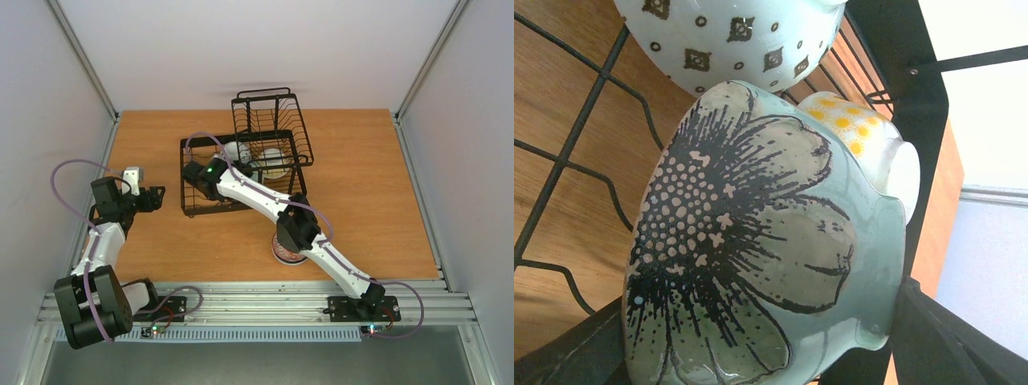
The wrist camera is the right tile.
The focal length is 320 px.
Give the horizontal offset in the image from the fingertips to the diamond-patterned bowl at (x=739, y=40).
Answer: Should be 1.2 cm left.
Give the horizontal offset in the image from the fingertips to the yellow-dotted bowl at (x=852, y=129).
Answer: Should be 4.3 cm right.
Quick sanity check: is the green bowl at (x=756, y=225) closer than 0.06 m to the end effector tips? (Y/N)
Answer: Y
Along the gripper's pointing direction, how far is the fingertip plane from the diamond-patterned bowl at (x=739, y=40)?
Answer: Around 5.3 cm forward.
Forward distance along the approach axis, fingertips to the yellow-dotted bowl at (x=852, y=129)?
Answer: Around 9.5 cm to go.
